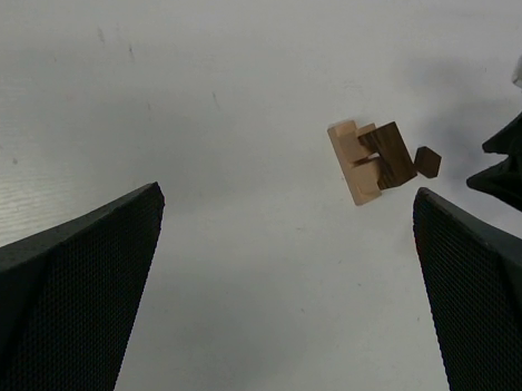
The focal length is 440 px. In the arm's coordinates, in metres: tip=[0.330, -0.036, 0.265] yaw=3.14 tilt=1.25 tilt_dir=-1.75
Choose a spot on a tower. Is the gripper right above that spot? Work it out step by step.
Tower: at (368, 162)
Spot straight below the gripper: (148, 247)
Gap right in the picture ≈ 0.201 m
Gap up in the picture ≈ 0.094 m
Picture right, in the arm's axes = (cos(yaw), sin(yaw)) = (cos(3.14), sin(3.14)) = (-1.000, 0.002)
Picture up, in the arm's axes = (-sin(yaw), cos(yaw)) = (-0.002, -1.000)
Move = gap right * picture right + gap up * picture up = 0.201 * (-1.000, 0.002) + 0.094 * (-0.002, -1.000) = (-0.201, -0.094) m
Goal = tip + move = (0.330, -0.036) + (-0.201, -0.094) = (0.129, -0.130) m
Distance to move = sqrt((-0.201)^2 + (-0.094)^2) = 0.222 m
Lined up (within 0.02 m)? 0.222 >= 0.02, so no
